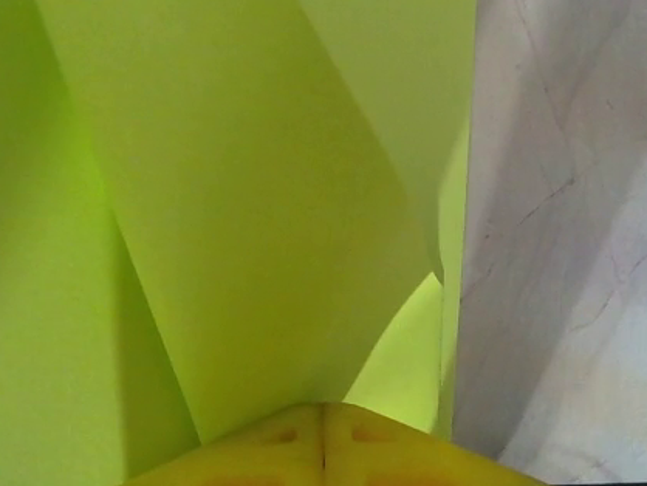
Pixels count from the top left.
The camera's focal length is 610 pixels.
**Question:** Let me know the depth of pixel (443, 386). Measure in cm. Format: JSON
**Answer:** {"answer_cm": 11.8}

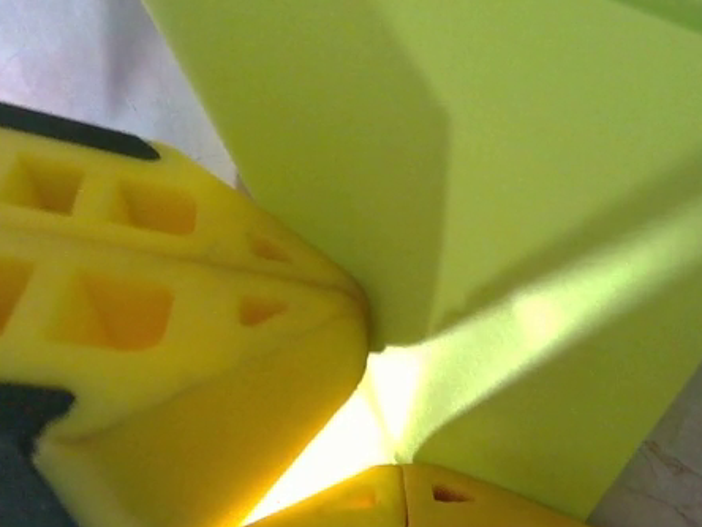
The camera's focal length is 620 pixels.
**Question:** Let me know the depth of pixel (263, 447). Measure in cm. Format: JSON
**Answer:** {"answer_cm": 7.0}

